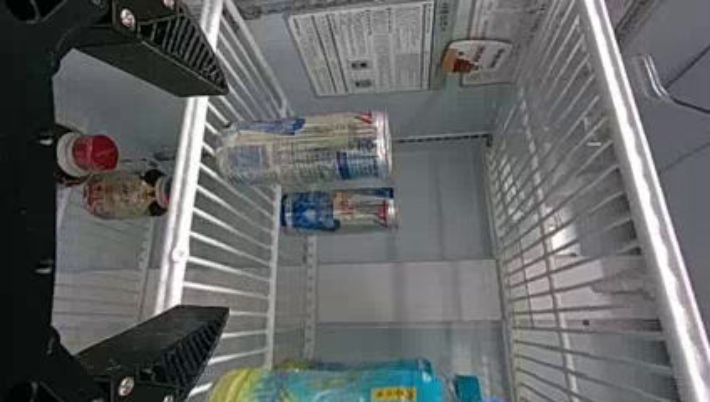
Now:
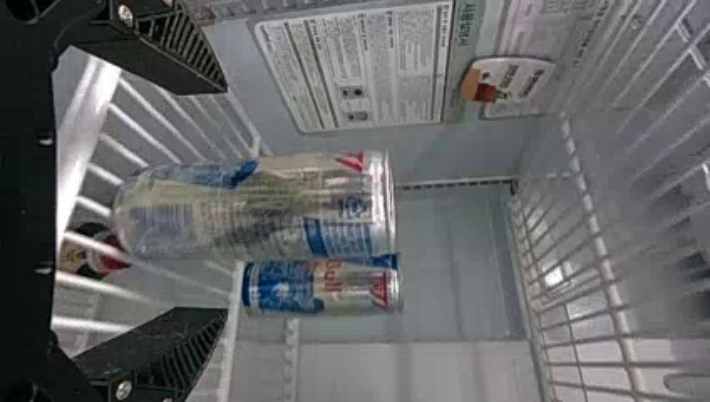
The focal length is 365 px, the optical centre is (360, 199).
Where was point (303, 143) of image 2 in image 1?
[320, 104]
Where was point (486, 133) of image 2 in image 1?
[464, 97]
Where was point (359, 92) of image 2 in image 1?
[364, 65]
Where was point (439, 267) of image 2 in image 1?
[428, 205]
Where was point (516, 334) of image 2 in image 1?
[486, 254]
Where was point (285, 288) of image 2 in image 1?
[312, 213]
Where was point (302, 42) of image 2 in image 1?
[323, 29]
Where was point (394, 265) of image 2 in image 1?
[391, 195]
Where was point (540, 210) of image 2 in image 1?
[505, 156]
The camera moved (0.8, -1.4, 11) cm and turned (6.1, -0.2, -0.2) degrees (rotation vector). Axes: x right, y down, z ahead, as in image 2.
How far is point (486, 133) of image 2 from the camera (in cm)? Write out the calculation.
Match in image 1: (464, 97)
Lens distortion: small
Without the rotation = (464, 97) rotated by (-6.1, 0.2, 0.2) degrees = (463, 138)
Disparity in x = 463 - 486 = -23 px
Pixels from centre = 463 - 360 = 103 px
Depth = (focal length × move right - pixels from centre × move ahead) / disparity = (365 × 0.8 - 103 × 11) / (-23) = (292 - 1133) / (-23) = -841 / (-23) = 36.6 cm
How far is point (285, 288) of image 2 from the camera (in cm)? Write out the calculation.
Match in image 1: (312, 213)
Lens distortion: small
Without the rotation = (312, 213) rotated by (-6.1, 0.2, 0.2) degrees = (313, 252)
Disparity in y = 252 - 288 = -36 px
Pixels from centre = 252 - 199 = 53 px
Depth = (focal length × move down - pixels from centre × move ahead) / disparity = (365 × (-1.4) - 53 × 11) / (-36) = (-511 - 583) / (-36) = -1094 / (-36) = 30.4 cm
